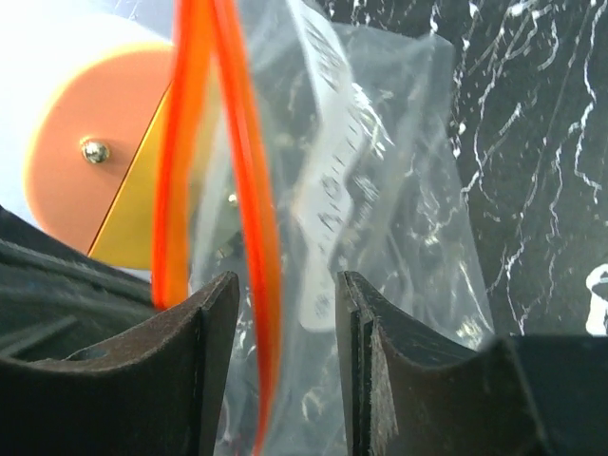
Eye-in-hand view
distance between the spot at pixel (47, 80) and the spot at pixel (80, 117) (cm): 4.2
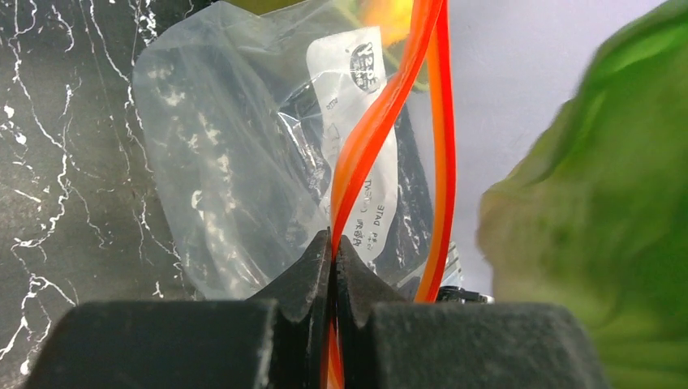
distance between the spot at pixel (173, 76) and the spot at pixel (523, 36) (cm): 62.0
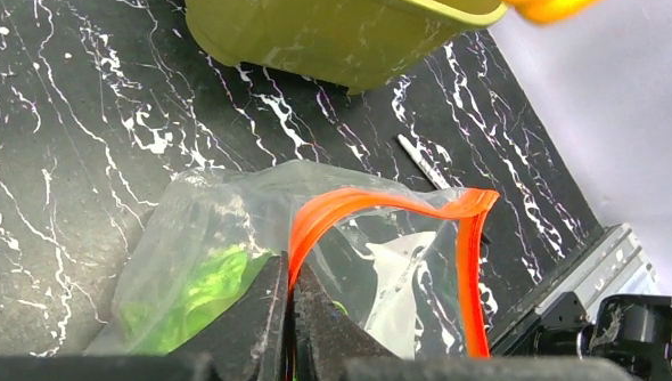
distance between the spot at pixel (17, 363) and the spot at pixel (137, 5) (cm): 47.5
